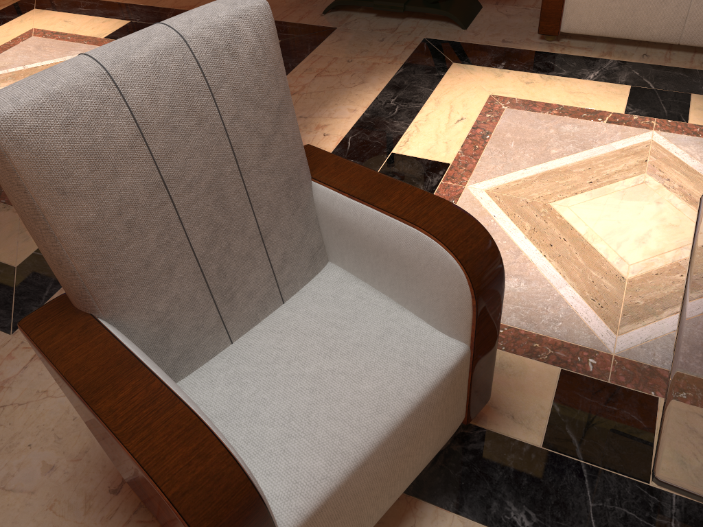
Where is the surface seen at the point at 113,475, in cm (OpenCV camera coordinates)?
(-58, 57, 148)

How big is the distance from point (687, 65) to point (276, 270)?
237cm

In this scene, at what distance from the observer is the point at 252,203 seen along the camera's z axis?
1.20m

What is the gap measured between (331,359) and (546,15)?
2362mm

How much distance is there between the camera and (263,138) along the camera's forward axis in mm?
1170

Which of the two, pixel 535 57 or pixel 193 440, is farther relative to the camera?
pixel 535 57

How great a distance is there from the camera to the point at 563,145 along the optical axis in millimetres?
2356

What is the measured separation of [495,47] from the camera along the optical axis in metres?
3.02

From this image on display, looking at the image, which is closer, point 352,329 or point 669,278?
point 352,329

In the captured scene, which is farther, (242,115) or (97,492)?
(97,492)

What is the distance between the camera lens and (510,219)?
206 cm

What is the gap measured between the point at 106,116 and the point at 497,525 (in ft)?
3.72

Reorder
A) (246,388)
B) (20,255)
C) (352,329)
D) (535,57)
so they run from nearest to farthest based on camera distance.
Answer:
(246,388) → (352,329) → (20,255) → (535,57)

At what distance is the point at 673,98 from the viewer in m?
2.54

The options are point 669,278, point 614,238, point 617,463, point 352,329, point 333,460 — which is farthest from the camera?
point 614,238

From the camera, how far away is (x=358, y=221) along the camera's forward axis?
1272mm

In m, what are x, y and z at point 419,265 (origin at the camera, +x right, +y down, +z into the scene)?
(0.13, 0.05, 1.20)

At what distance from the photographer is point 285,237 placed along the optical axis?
4.25ft

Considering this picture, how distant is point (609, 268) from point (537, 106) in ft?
3.20

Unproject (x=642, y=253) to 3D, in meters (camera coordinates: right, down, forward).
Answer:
(0.91, 0.04, 1.89)

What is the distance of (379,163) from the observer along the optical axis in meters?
2.36

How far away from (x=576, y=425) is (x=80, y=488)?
3.95 feet

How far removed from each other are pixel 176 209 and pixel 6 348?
1088 millimetres
